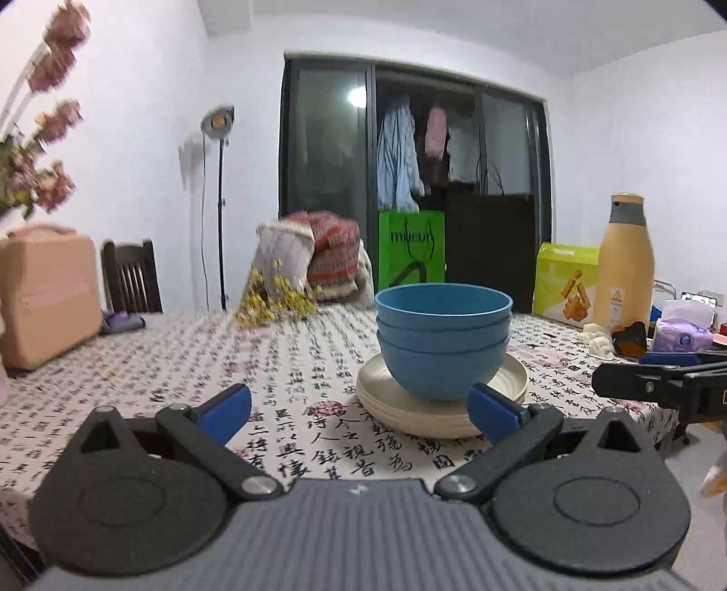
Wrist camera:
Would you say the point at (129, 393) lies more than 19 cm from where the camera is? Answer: Yes
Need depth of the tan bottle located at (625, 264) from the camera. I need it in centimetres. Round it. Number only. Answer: 54
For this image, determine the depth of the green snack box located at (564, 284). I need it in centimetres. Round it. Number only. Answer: 77
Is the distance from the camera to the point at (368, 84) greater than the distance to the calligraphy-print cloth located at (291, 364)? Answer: Yes
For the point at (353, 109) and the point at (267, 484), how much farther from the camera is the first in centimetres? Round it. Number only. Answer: 226
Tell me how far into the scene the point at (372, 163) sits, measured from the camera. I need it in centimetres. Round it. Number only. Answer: 243
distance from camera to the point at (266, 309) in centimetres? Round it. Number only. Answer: 78
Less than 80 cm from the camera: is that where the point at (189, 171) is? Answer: No
